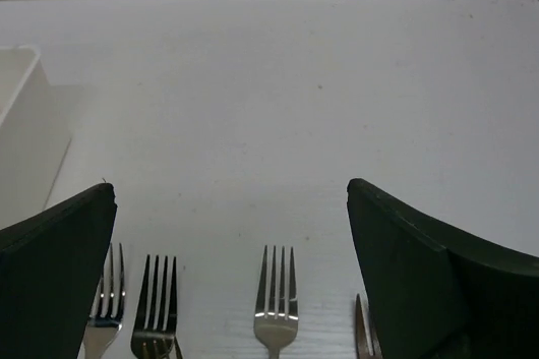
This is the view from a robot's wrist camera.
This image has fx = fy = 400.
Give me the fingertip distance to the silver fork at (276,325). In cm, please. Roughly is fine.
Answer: 13
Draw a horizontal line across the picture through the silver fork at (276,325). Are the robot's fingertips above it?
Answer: yes
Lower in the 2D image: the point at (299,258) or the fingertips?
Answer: the point at (299,258)
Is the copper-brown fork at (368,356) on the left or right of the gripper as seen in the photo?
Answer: right
